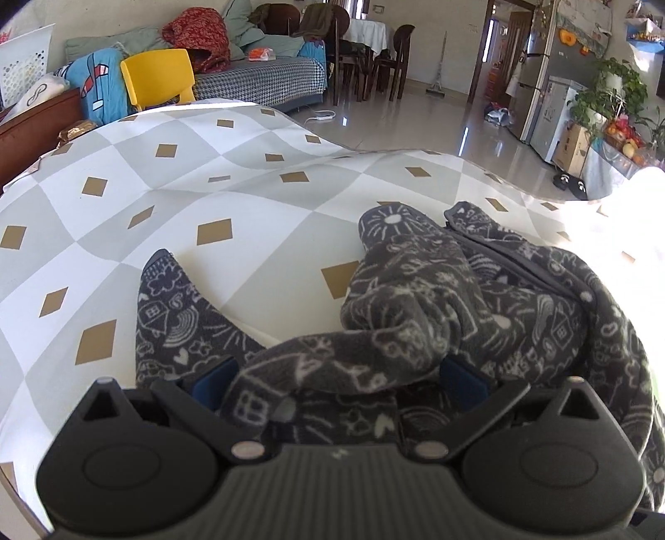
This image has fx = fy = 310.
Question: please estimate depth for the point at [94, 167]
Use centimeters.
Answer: 42.4 centimeters

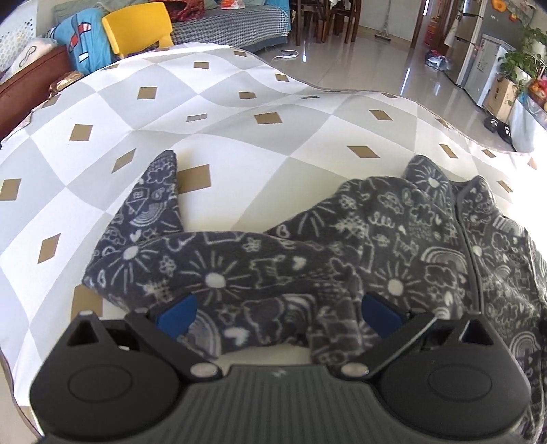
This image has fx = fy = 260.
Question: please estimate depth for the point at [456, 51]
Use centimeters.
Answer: 184.5 centimeters

